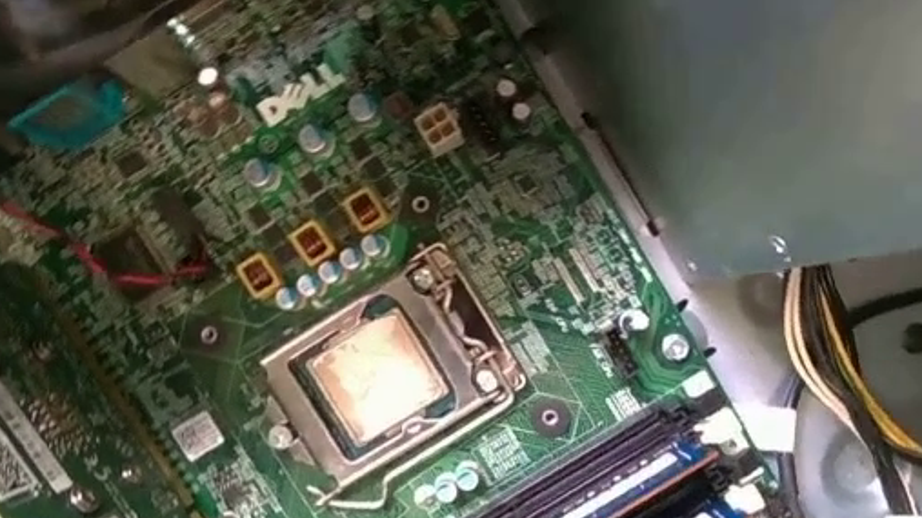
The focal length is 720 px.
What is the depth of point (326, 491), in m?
0.220
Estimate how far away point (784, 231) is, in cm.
14.5
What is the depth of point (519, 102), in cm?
21.3
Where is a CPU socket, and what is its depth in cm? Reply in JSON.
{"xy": [410, 368], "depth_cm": 21.3}
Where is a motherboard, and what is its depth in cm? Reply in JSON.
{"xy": [277, 342], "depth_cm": 21.5}
